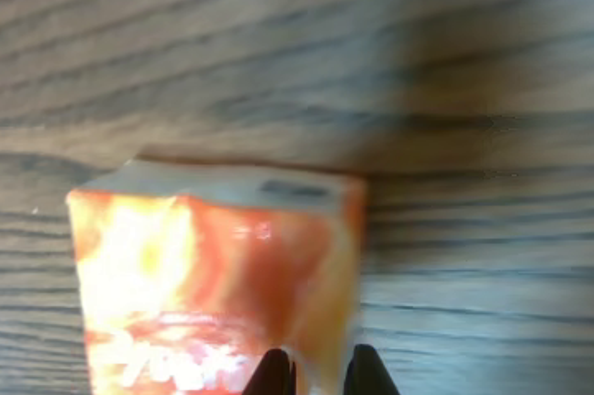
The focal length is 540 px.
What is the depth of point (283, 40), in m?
0.103
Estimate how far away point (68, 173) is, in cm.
12.5
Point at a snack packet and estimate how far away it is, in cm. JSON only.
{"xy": [218, 244], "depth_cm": 10.6}
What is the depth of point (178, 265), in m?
0.109
